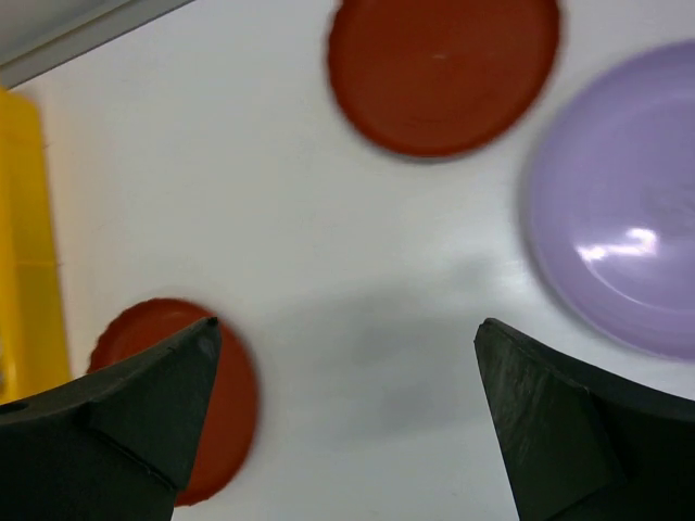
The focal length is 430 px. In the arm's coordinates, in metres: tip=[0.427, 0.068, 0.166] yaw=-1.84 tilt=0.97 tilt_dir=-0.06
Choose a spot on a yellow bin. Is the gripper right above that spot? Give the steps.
Yellow bin: at (35, 366)
Spot straight below the gripper: (420, 314)
Offset right in the image ≈ -0.329 m
Offset up in the image ≈ -0.046 m
Image right, in the arm's axes = (cos(yaw), sin(yaw)) = (cos(-1.84), sin(-1.84)) = (-0.266, -0.964)
Image up, in the arm's axes = (-sin(yaw), cos(yaw)) = (0.964, -0.266)
Move = offset right · image right + offset up · image up = -0.329 · (-0.266, -0.964) + (-0.046) · (0.964, -0.266) = (0.043, 0.329) m
Target = tip + move = (0.427, 0.068) + (0.043, 0.329) = (0.470, 0.397) m
Distance to move = √(0.043² + 0.329²) = 0.332 m
Lined up (within 0.02 m)? 0.332 ≥ 0.02, so no
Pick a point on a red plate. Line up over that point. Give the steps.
Red plate: at (432, 76)
Spot straight below the gripper: (420, 314)
Offset right in the image ≈ 0.014 m
Offset up in the image ≈ 0.183 m
Image right, in the arm's axes = (cos(yaw), sin(yaw)) = (cos(-1.84), sin(-1.84)) = (-0.266, -0.964)
Image up, in the arm's axes = (-sin(yaw), cos(yaw)) = (0.964, -0.266)
Move = offset right · image right + offset up · image up = 0.014 · (-0.266, -0.964) + 0.183 · (0.964, -0.266) = (0.173, -0.062) m
Target = tip + move = (0.427, 0.068) + (0.173, -0.062) = (0.600, 0.006) m
Distance to move = √(0.173² + (-0.062)²) = 0.184 m
Lined up before moving (within 0.02 m)? 0.184 ≥ 0.02, so no
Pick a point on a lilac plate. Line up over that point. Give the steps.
Lilac plate: at (611, 195)
Spot straight below the gripper: (420, 314)
Offset right in the image ≈ 0.133 m
Offset up in the image ≈ 0.080 m
Image right, in the arm's axes = (cos(yaw), sin(yaw)) = (cos(-1.84), sin(-1.84)) = (-0.266, -0.964)
Image up, in the arm's axes = (-sin(yaw), cos(yaw)) = (0.964, -0.266)
Move = offset right · image right + offset up · image up = 0.133 · (-0.266, -0.964) + 0.080 · (0.964, -0.266) = (0.042, -0.149) m
Target = tip + move = (0.427, 0.068) + (0.042, -0.149) = (0.469, -0.081) m
Distance to move = √(0.042² + (-0.149)²) = 0.155 m
Lined up before moving (within 0.02 m)? 0.155 ≥ 0.02, so no
